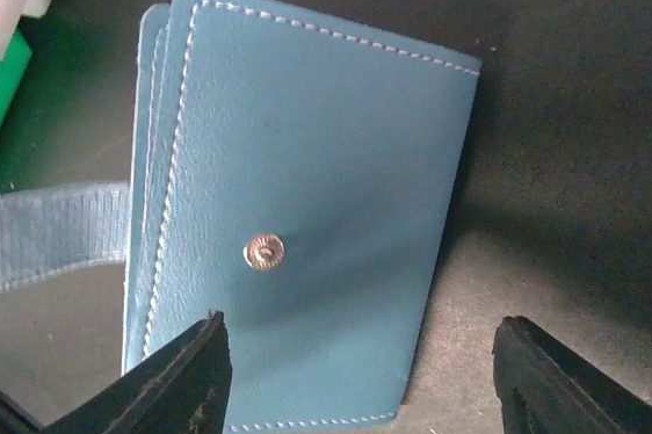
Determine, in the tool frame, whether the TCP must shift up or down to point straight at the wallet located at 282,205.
up
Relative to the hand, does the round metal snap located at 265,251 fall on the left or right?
left
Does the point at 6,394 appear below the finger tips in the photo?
yes
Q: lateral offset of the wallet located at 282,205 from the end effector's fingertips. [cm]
left: 1.8 cm
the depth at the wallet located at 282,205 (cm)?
10.0 cm
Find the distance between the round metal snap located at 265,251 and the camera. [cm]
10.2 cm
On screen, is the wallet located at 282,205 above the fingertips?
yes
